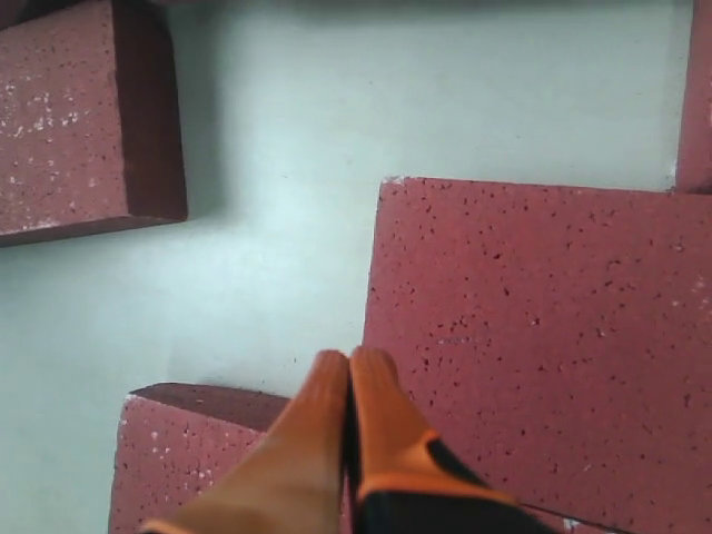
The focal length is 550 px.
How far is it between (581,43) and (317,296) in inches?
6.86

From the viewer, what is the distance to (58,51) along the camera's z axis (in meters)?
0.300

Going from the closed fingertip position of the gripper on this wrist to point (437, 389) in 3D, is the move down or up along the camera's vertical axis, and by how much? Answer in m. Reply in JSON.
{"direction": "down", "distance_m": 0.027}

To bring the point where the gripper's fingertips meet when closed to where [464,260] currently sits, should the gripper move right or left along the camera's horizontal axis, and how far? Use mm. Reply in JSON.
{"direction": "right", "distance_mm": 44}

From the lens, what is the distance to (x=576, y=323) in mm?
201

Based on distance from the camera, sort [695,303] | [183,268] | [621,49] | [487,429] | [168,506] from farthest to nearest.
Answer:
[183,268] > [168,506] > [621,49] > [487,429] > [695,303]

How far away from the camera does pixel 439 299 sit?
0.720 ft

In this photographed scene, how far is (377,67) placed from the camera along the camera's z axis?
281 mm

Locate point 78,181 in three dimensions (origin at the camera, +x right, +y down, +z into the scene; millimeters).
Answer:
(-146, -32, 292)

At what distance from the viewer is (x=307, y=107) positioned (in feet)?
0.969

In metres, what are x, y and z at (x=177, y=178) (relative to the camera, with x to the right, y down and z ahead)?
(-0.102, -0.038, 0.318)

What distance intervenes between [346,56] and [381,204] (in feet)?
0.330

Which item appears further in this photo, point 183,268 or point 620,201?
point 183,268

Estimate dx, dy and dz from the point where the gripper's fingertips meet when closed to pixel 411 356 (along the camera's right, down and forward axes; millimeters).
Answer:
(24, 14, 104)

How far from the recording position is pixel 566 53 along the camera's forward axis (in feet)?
0.814

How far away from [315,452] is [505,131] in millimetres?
213

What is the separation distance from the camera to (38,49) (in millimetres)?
306

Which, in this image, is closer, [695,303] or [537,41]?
[695,303]

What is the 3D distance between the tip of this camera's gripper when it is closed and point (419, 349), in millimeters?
107

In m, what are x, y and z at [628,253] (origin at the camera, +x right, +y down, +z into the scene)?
(0.097, 0.003, 0.195)

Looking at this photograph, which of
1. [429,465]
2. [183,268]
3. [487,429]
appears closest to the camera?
[429,465]

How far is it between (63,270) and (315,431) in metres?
0.332

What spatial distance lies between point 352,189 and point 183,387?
0.143 metres

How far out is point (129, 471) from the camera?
0.909 ft

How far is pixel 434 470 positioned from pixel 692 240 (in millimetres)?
158

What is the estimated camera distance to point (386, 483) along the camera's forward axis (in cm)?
6.9

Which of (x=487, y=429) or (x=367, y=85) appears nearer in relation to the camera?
(x=487, y=429)
